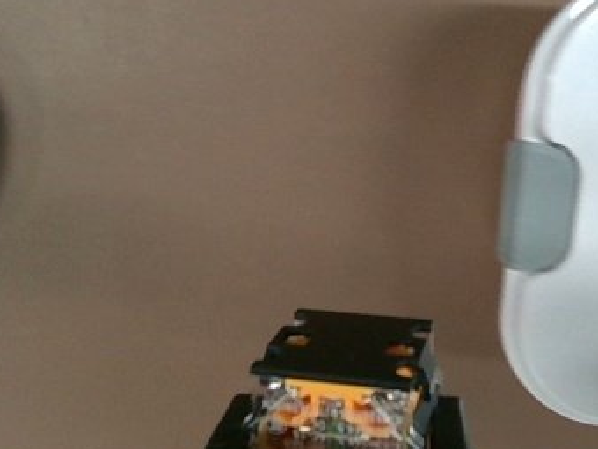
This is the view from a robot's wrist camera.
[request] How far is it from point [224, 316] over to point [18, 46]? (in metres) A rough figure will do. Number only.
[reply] 0.24
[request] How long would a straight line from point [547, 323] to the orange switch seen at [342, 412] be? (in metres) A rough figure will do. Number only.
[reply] 0.24
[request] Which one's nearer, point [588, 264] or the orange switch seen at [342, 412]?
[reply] orange switch seen at [342, 412]
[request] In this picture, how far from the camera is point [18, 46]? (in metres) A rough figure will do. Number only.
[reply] 0.50
